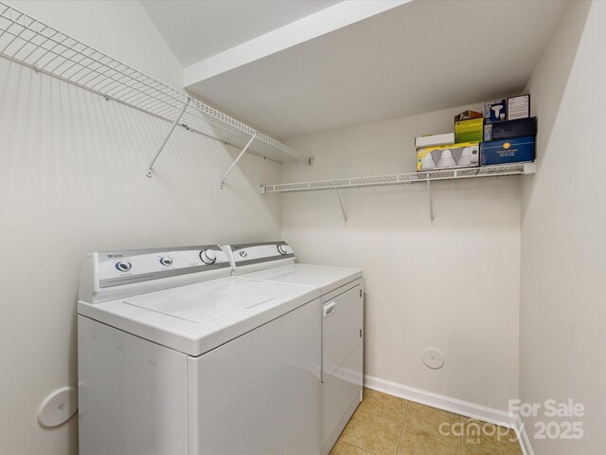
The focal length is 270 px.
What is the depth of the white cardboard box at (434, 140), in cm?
167.5
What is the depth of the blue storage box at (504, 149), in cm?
147.3
